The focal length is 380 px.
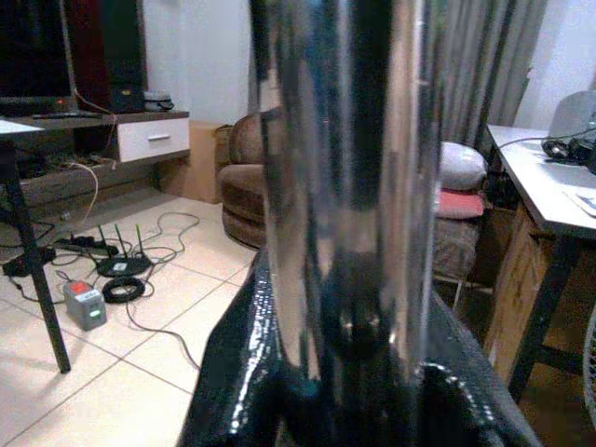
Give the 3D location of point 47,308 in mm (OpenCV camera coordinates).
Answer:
(-651, 229, 976)

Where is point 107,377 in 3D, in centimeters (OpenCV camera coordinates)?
(-54.5, 45.0, 107.6)

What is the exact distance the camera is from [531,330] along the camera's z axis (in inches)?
25.34

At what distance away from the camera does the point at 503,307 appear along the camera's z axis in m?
0.999

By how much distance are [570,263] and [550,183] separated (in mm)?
224

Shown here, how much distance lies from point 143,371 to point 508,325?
3.263 ft

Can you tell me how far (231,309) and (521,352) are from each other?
0.745 meters

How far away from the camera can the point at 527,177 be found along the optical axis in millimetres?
763

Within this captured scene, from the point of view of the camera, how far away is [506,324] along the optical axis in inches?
35.86

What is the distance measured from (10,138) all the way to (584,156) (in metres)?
1.313

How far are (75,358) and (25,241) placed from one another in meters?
0.440

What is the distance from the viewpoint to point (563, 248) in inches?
22.24

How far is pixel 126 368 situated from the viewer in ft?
3.654

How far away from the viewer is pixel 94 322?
126.3 cm

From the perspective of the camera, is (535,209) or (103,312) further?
(103,312)

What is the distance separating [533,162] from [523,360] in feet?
1.686

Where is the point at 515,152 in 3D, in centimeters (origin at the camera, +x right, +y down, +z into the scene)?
(61.7, -19.4, 106.1)

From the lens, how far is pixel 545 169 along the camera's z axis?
2.790ft

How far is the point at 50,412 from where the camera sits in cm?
96.1
